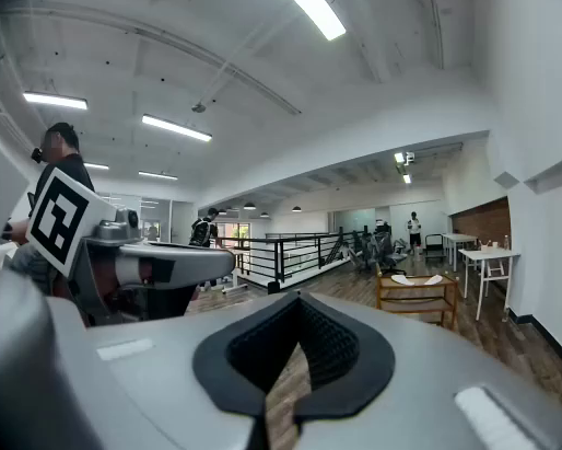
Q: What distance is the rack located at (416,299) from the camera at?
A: That's 122 centimeters.
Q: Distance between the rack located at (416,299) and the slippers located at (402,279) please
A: approx 34 centimeters
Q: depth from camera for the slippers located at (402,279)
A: Roughly 119 centimeters.
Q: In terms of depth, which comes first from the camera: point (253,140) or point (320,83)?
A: Point (320,83).
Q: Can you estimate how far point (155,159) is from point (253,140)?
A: It's about 395 centimeters.
